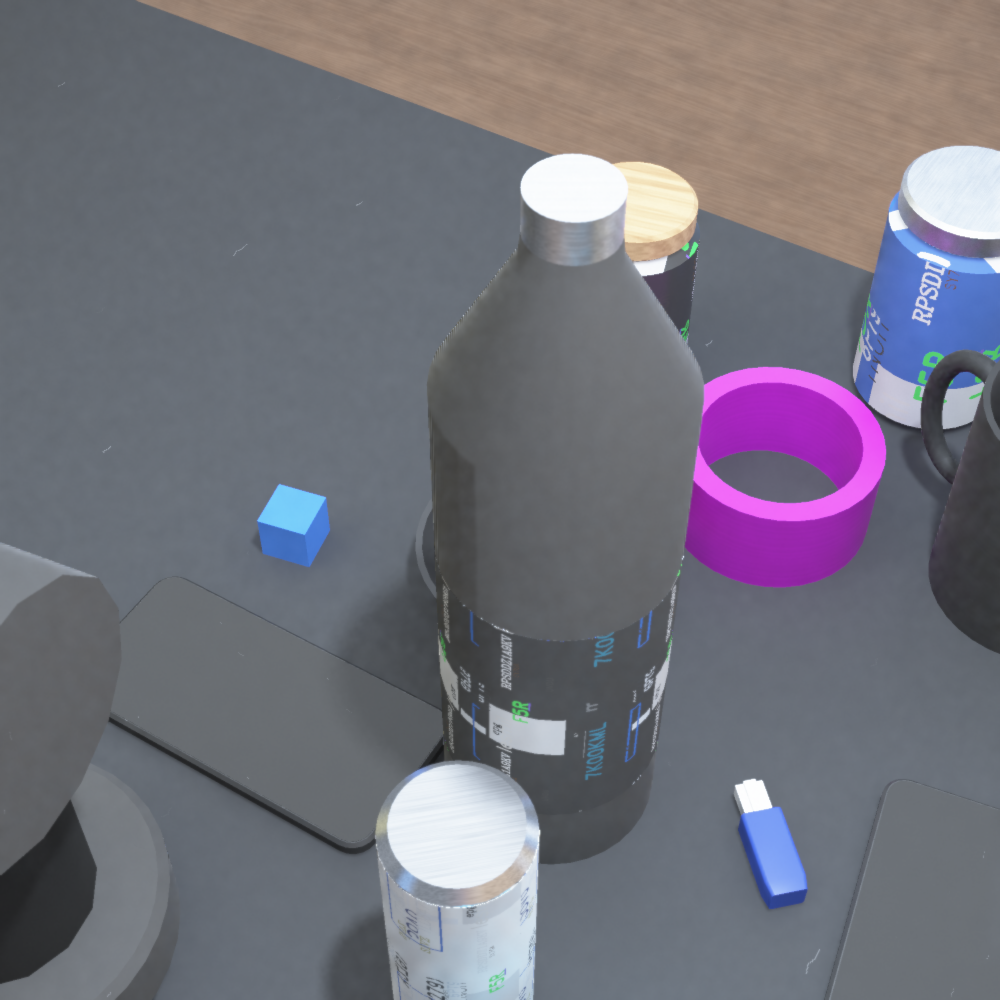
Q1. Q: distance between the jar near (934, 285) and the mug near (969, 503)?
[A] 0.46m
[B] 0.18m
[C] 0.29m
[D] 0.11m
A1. D

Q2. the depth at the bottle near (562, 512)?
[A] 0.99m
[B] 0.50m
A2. B

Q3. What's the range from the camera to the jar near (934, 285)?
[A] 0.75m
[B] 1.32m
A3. A

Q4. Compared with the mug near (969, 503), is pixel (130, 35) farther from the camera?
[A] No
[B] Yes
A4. B

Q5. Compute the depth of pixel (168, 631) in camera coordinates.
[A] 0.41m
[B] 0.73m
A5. B

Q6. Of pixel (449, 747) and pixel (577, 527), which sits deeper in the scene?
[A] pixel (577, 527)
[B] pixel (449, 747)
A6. B

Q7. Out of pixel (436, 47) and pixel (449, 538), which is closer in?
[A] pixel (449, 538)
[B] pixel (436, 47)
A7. A

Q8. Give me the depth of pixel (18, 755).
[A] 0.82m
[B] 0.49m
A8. B

